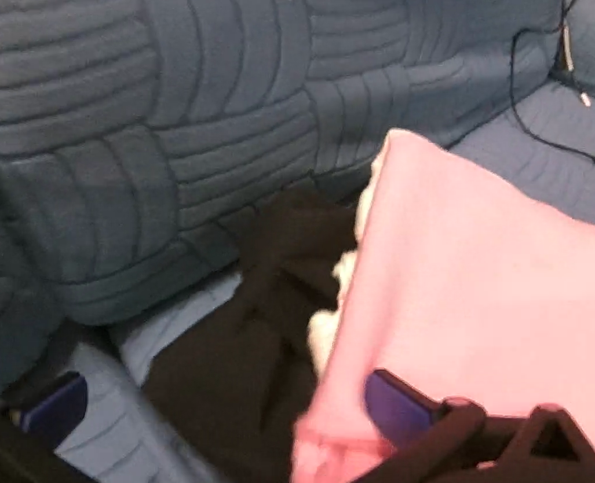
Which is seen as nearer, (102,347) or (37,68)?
(37,68)

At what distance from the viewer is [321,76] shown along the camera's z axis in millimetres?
272

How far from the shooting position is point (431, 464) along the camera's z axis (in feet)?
0.24

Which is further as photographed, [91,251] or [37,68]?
[91,251]

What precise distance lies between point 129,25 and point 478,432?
8.30 inches

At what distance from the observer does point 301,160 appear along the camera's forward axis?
293 mm

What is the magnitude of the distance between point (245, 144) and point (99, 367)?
17.4cm

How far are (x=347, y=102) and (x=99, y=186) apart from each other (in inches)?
6.96

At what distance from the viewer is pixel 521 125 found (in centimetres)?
47.9

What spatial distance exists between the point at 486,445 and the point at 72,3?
224mm

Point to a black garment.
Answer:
[245,356]

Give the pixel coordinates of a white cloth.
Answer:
[325,332]

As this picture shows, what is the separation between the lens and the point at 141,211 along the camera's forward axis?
0.774 feet

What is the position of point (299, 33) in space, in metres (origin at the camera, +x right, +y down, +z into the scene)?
(0.005, -0.127, 0.245)

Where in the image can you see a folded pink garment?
(483, 299)

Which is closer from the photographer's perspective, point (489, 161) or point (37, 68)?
point (37, 68)

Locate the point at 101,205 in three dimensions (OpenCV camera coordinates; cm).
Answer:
(-10.5, -2.1, 21.7)

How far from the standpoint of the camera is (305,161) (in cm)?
29.6

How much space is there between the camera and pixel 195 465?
0.23 meters

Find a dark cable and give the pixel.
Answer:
(531,133)

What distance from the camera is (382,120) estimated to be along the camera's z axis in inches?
12.92
